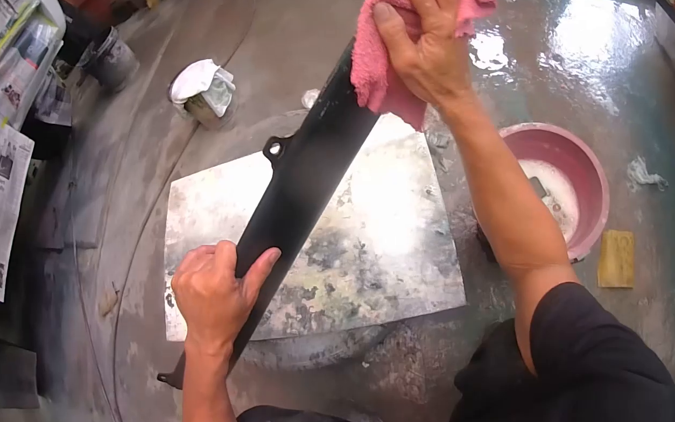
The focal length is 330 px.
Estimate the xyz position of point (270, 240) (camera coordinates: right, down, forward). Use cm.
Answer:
(-7.0, 3.1, 34.0)

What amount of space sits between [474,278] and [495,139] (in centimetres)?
45.7

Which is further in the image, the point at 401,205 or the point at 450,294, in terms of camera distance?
the point at 401,205

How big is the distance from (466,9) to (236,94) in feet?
3.62

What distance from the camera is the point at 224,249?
316mm

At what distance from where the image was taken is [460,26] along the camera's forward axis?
24.8 cm

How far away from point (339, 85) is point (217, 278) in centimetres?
21.1

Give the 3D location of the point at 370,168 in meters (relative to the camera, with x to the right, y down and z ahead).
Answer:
(0.066, -0.085, 0.652)

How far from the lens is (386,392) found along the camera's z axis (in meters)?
0.69

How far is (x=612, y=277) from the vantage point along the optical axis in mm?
567

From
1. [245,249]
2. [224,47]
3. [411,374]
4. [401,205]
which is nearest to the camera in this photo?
[245,249]

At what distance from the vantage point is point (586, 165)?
495 millimetres

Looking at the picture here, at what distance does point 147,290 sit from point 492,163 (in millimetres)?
1206

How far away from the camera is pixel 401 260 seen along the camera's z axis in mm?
569

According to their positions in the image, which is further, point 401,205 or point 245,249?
point 401,205

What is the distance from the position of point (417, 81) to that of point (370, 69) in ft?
0.14

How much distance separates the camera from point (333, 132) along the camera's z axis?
312 mm

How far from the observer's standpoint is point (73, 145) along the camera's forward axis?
1.68m

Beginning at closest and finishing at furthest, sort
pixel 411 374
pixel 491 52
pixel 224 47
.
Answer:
1. pixel 411 374
2. pixel 491 52
3. pixel 224 47

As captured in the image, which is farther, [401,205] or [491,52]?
[491,52]

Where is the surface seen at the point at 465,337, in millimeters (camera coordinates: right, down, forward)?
(278, 290, 666)

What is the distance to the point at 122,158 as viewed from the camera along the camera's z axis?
1.38 meters

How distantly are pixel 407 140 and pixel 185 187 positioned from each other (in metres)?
0.58
